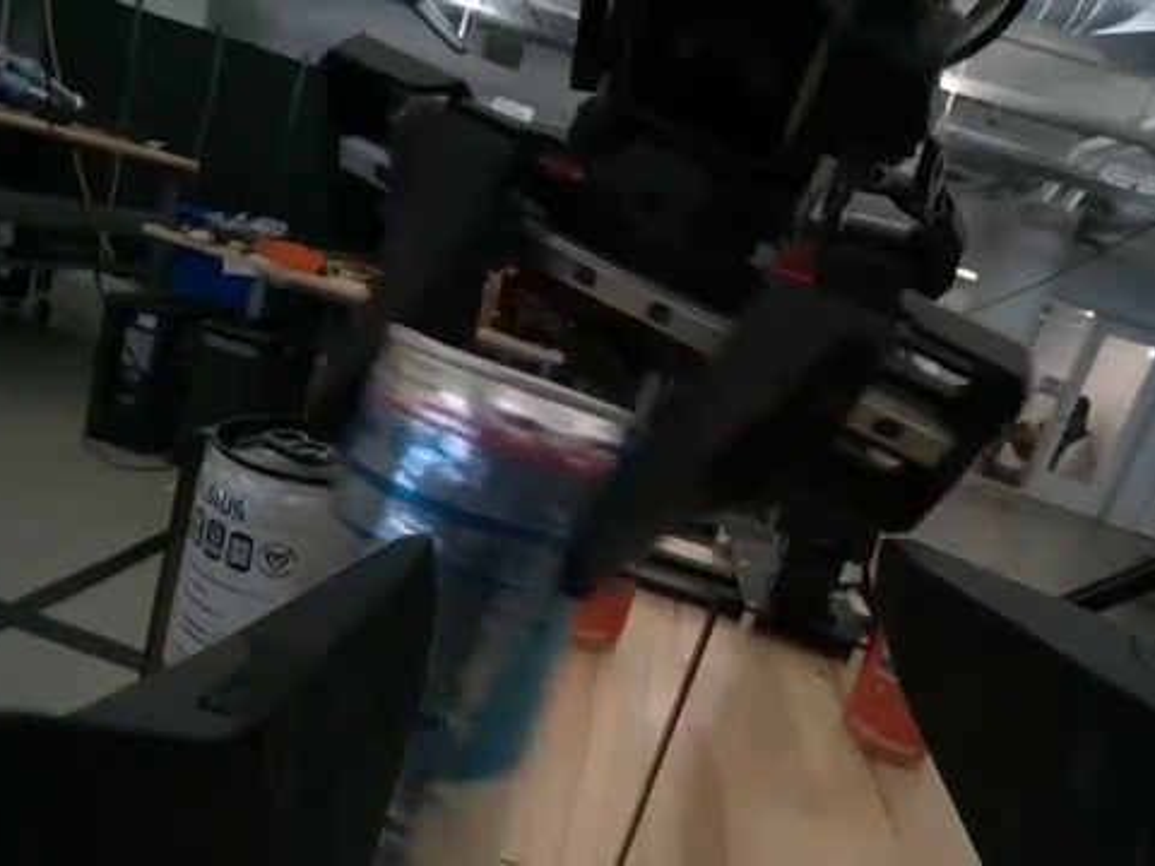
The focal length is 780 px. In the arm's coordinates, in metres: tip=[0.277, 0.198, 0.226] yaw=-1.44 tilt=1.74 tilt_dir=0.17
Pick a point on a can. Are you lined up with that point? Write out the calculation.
Can: at (482, 448)
Where the gripper would land if lowered straight down: below the image
Gap right in the image ~ -0.031 m
Gap up in the image ~ 0.014 m
Image right, in the arm's axes = (cos(yaw), sin(yaw)) = (cos(-1.44), sin(-1.44)) = (0.130, -0.991)
Image up, in the arm's axes = (-sin(yaw), cos(yaw)) = (0.991, 0.130)
Move = gap right * image right + gap up * image up = -0.031 * (0.130, -0.991) + 0.014 * (0.991, 0.130) = (0.010, 0.033) m
New position = tip + move = (0.277, 0.198) + (0.010, 0.033) = (0.287, 0.231) m
Length of the move = sqrt(0.010**2 + 0.033**2) = 0.034 m
Lined up (within 0.02 m)? 0.034 >= 0.02, so no
